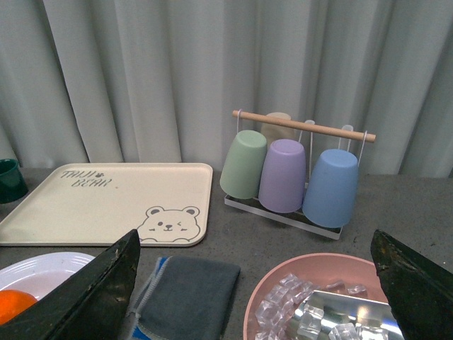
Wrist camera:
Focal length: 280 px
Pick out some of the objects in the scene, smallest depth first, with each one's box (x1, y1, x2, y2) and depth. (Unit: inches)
- clear plastic ice cube: [297, 303, 324, 340]; 10.9 in
- clear plastic ice cube: [255, 300, 282, 329]; 11.4 in
- clear plastic ice cube: [265, 284, 289, 307]; 11.9 in
- clear plastic ice cube: [292, 281, 319, 305]; 12.0 in
- clear plastic ice cube: [323, 280, 348, 295]; 12.7 in
- pink bowl: [243, 253, 388, 340]; 13.1 in
- dark gray cloth: [134, 256, 240, 340]; 14.7 in
- white plate: [0, 252, 94, 300]; 15.9 in
- blue cup: [302, 149, 358, 228]; 16.2 in
- purple cup: [258, 139, 306, 213]; 17.1 in
- green cup: [220, 130, 267, 199]; 18.9 in
- cup drying rack: [224, 110, 376, 240]; 19.9 in
- cream bear tray: [0, 163, 212, 246]; 22.7 in
- green cup: [0, 159, 28, 203]; 23.3 in

